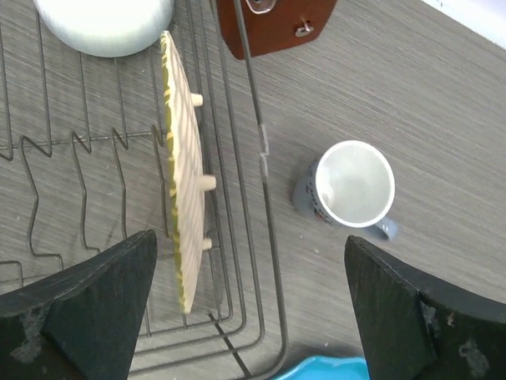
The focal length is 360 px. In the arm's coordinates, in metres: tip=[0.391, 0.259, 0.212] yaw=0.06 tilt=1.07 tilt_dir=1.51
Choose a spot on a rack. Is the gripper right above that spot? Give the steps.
Rack: at (32, 160)
Where the gripper would land: (206, 255)
Offset right in the picture ~ -0.155 m
Offset up in the picture ~ 0.080 m
Picture right, in the arm's axes = (cos(yaw), sin(yaw)) = (cos(0.06), sin(0.06)) = (0.998, 0.060)
Picture up, in the arm's axes = (-sin(yaw), cos(yaw)) = (-0.060, 0.998)
Move = offset right * picture right + offset up * picture up = -0.155 * (0.998, 0.060) + 0.080 * (-0.060, 0.998) = (-0.159, 0.071) m
Goal = tip + move = (0.391, 0.259) + (-0.159, 0.071) = (0.232, 0.330) m
Distance to move = sqrt((-0.159)**2 + 0.071**2) = 0.174 m
Lined up (within 0.02 m)? 0.174 >= 0.02, so no
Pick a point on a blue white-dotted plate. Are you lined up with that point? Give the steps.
Blue white-dotted plate: at (327, 379)
Where the gripper would land: (206, 255)
Offset right in the picture ~ 0.117 m
Offset up in the picture ~ -0.115 m
Picture right, in the arm's axes = (cos(yaw), sin(yaw)) = (cos(0.06), sin(0.06)) = (0.998, 0.060)
Picture up, in the arm's axes = (-sin(yaw), cos(yaw)) = (-0.060, 0.998)
Move = offset right * picture right + offset up * picture up = 0.117 * (0.998, 0.060) + (-0.115) * (-0.060, 0.998) = (0.124, -0.108) m
Goal = tip + move = (0.391, 0.259) + (0.124, -0.108) = (0.515, 0.151) m
Distance to move = sqrt(0.124**2 + (-0.108)**2) = 0.164 m
Lined up (within 0.02 m)? 0.164 >= 0.02, so no
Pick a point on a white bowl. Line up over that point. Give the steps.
White bowl: at (108, 28)
Where the gripper would land: (206, 255)
Offset right in the picture ~ -0.090 m
Offset up in the picture ~ 0.180 m
Picture right, in the arm's axes = (cos(yaw), sin(yaw)) = (cos(0.06), sin(0.06)) = (0.998, 0.060)
Picture up, in the arm's axes = (-sin(yaw), cos(yaw)) = (-0.060, 0.998)
Move = offset right * picture right + offset up * picture up = -0.090 * (0.998, 0.060) + 0.180 * (-0.060, 0.998) = (-0.101, 0.174) m
Goal = tip + move = (0.391, 0.259) + (-0.101, 0.174) = (0.290, 0.433) m
Distance to move = sqrt((-0.101)**2 + 0.174**2) = 0.201 m
Already lined up (within 0.02 m)? 0.201 >= 0.02, so no
